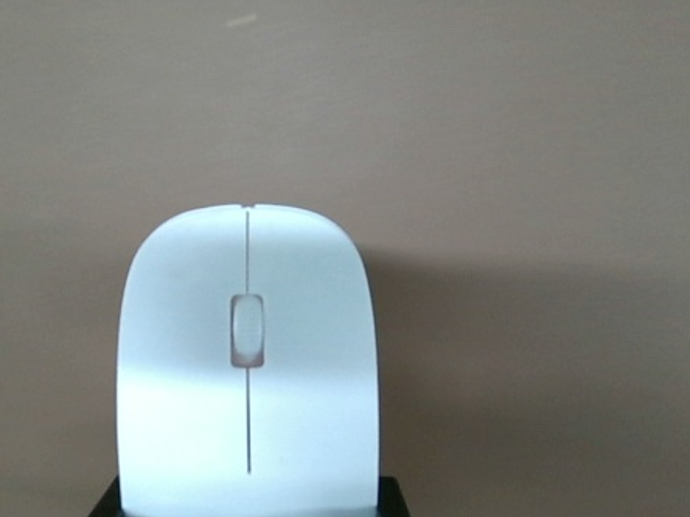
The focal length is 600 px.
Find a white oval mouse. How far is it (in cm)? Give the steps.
Position in the image: (247, 350)
Endpoints: (118, 424), (376, 424)
Span in pixels = 376 − 118 = 258 px
True span ≈ 5.7 cm
Depth = focal length × true span ÷ span in pixels = 600 × 5.7 ÷ 258 = 13.3 cm
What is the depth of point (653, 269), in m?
0.23
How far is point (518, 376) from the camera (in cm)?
24.4
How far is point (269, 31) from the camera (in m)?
0.23
